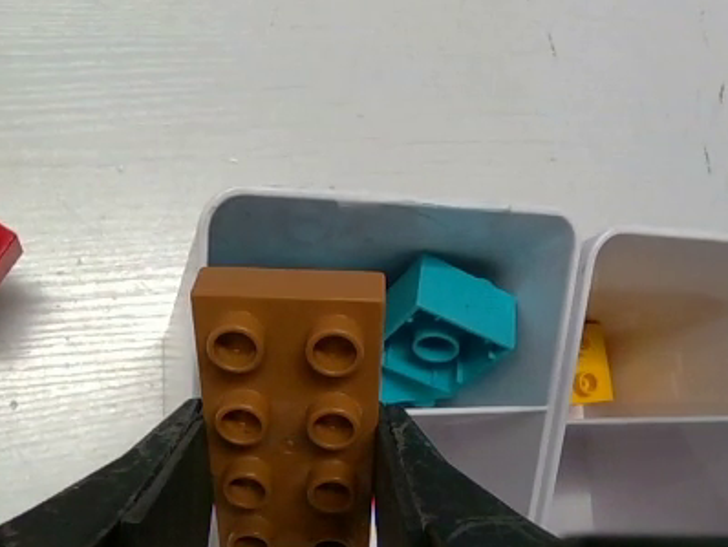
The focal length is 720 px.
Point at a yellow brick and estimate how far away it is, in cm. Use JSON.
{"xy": [593, 374], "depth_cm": 28.3}
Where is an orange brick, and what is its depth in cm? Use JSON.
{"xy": [288, 337], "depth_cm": 11.9}
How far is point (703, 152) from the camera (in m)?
0.377
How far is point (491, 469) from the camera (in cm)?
21.9
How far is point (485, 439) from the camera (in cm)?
22.2
